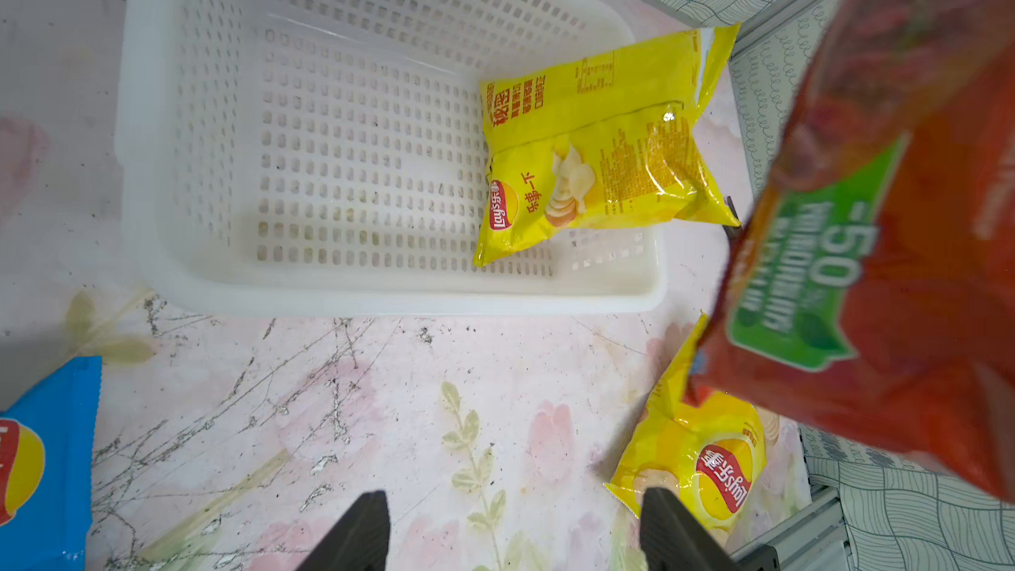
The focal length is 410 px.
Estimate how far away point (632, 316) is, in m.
0.467
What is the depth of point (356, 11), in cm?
30.8
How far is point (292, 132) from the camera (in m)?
0.306
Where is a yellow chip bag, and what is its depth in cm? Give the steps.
Location: (693, 450)
Edges: (647, 404), (765, 462)
Size in pixels = √((765 − 647)² + (462 − 404)²) = 131 px
Physical size ≈ 12.9 cm
Distance = focal length × physical size ÷ size in pixels = 410 × 12.9 ÷ 131 = 40.4 cm
